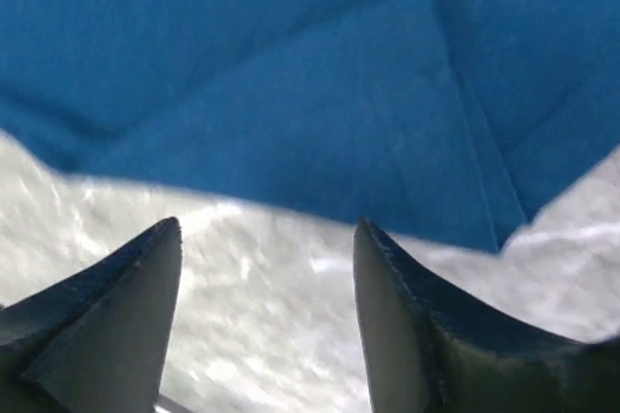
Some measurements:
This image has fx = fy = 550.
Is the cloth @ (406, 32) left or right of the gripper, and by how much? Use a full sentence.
I need to move sideways to line up with the cloth, and the move is 42 mm to the right.
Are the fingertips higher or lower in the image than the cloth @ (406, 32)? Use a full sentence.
The fingertips are lower in the image.
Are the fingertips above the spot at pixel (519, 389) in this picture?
Yes.
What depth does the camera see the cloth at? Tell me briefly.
Measured from the camera, the cloth is 163 mm away.
